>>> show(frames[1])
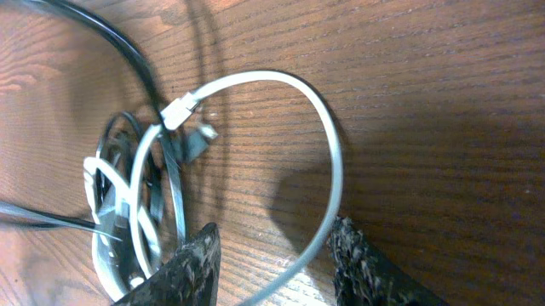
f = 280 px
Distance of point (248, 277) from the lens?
12 centimetres.

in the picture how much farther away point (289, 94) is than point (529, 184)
4 centimetres.

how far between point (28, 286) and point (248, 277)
32 centimetres.

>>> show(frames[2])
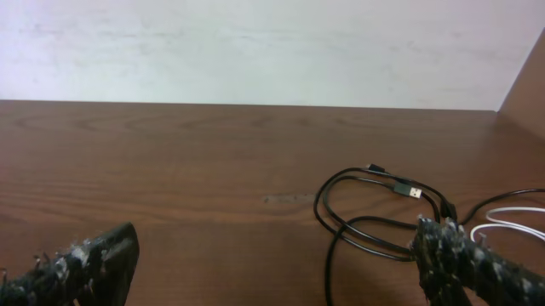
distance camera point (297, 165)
43 centimetres.

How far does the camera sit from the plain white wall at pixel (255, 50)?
55 centimetres.

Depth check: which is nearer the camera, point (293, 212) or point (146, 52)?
Point (293, 212).

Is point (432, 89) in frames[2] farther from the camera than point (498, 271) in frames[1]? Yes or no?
Yes.

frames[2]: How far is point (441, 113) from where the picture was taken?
62 centimetres.

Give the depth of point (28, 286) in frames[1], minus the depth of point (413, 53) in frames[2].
-26 centimetres.

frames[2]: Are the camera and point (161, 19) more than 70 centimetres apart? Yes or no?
No.

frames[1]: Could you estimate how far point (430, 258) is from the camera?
8 centimetres.

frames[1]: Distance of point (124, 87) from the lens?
19 centimetres.

